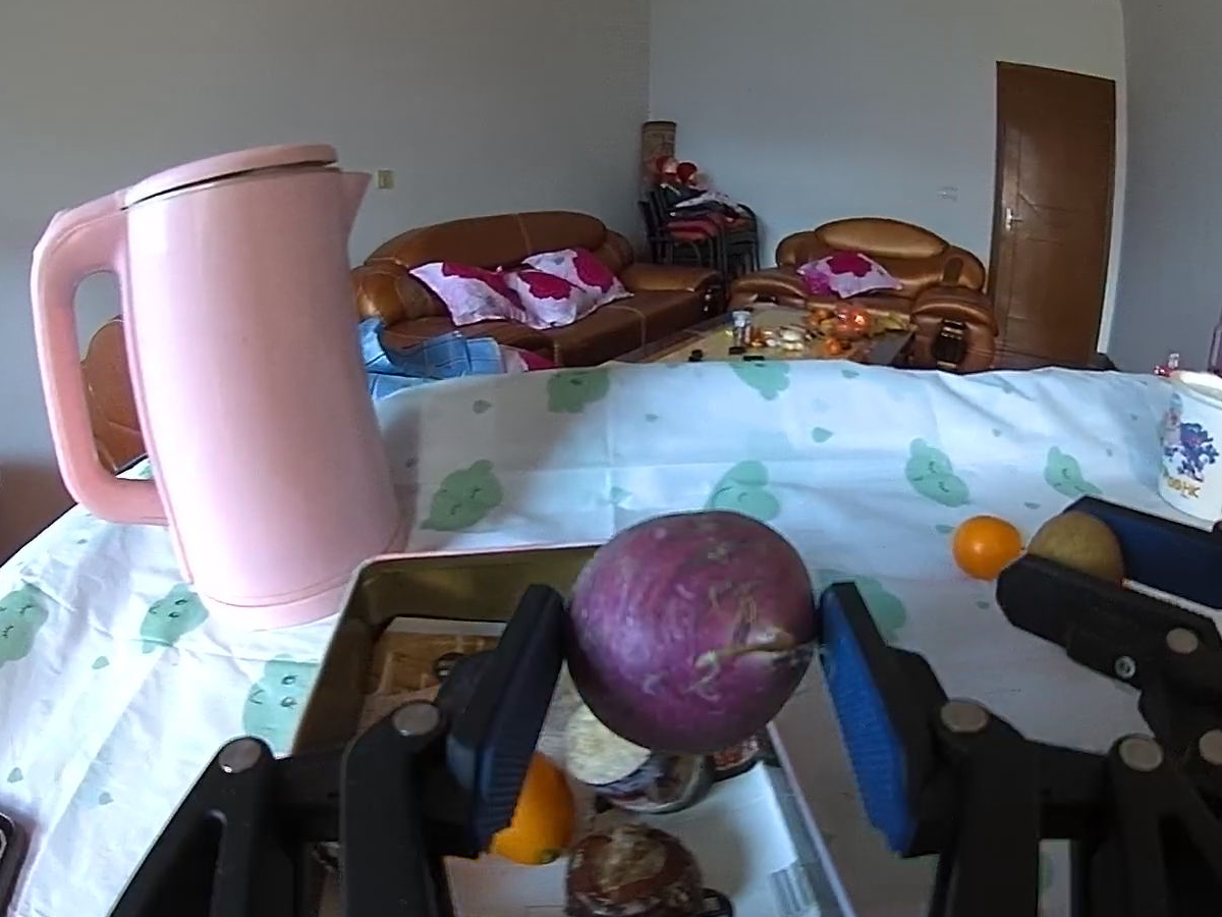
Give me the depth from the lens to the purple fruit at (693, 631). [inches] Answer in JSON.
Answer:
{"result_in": 3.9}
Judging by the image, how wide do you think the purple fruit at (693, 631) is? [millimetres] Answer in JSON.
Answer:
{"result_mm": 44}
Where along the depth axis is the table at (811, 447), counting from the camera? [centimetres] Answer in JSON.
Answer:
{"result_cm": 42.6}
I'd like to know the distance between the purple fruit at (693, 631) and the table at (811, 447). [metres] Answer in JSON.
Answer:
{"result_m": 0.339}
